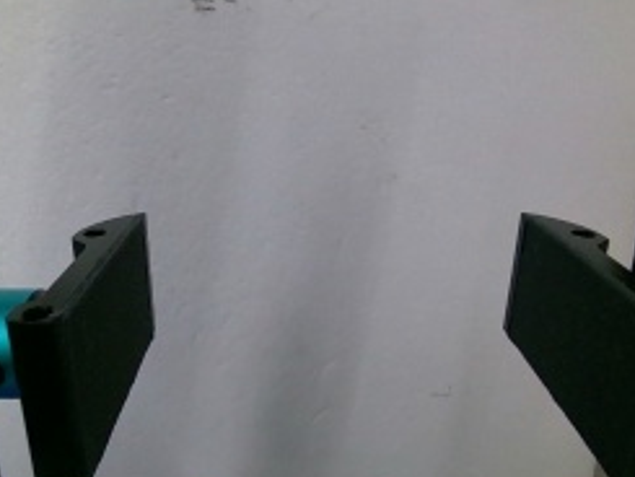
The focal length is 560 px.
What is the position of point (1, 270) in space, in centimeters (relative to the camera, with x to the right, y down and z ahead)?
(-11.8, 1.2, 20.2)

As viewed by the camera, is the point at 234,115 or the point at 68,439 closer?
the point at 68,439

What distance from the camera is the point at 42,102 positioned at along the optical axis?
0.646ft

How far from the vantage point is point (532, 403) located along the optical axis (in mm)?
212

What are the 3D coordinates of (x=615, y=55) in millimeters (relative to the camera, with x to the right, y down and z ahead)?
(102, -63, 200)

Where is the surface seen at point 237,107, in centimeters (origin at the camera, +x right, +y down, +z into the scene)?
(-2.9, -4.6, 19.9)

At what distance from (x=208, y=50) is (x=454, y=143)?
0.093m

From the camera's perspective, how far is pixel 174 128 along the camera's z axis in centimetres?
19.9

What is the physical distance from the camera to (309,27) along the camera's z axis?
197 millimetres

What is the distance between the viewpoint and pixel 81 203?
0.659 feet

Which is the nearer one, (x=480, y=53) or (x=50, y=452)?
(x=50, y=452)

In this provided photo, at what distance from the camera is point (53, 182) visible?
200 mm

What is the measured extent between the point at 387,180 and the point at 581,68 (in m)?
0.077

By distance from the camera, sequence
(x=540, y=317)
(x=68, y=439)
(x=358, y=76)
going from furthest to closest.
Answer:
(x=358, y=76) → (x=540, y=317) → (x=68, y=439)

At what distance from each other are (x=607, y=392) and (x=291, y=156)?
0.452 feet

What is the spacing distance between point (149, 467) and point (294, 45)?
166 millimetres

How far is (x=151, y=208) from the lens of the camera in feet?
0.661

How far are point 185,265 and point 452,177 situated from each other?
3.98 inches

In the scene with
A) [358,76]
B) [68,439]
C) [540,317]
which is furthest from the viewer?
[358,76]

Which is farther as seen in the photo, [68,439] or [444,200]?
[444,200]

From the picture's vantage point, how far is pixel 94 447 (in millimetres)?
79

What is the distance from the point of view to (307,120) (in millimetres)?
200

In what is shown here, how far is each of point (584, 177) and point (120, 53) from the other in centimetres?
17.0
